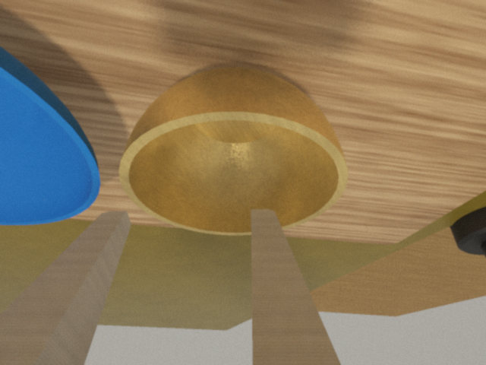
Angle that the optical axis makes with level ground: 33°
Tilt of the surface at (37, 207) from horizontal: 57°
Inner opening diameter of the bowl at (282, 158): 9 cm
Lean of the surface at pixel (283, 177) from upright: 24°
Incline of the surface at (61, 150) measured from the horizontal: 40°
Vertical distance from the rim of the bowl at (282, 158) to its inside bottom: 5 cm
